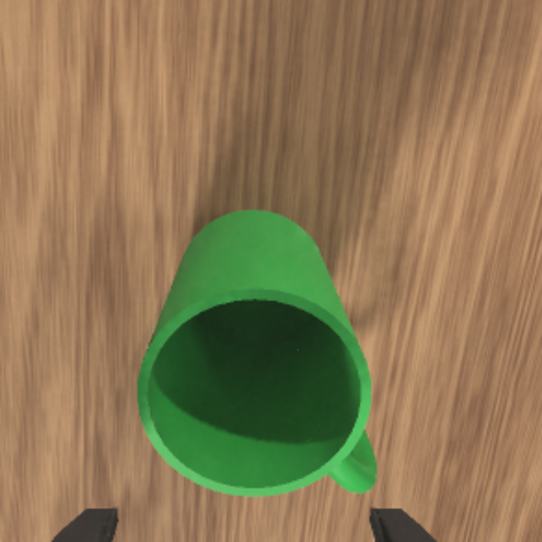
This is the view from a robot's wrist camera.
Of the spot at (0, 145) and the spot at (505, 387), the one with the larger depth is the spot at (505, 387).
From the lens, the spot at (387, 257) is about 26.1 cm away.
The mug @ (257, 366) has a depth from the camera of 24.9 cm.
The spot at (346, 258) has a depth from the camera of 26.0 cm.
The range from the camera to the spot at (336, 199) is 25.3 cm.
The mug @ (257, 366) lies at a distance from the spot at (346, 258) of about 6.1 cm.
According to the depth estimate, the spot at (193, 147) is 24.4 cm from the camera.
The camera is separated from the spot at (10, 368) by 27.0 cm.
